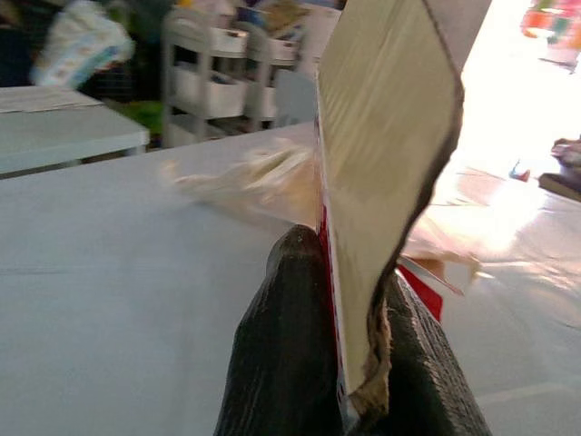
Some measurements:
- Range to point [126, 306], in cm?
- 18.3 cm
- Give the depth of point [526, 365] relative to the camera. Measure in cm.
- 21.2 cm
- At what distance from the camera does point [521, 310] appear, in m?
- 0.264 m
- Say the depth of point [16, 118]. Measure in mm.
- 1003 mm
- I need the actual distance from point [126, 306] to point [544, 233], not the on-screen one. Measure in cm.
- 42.8 cm
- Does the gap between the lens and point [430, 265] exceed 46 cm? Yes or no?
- No
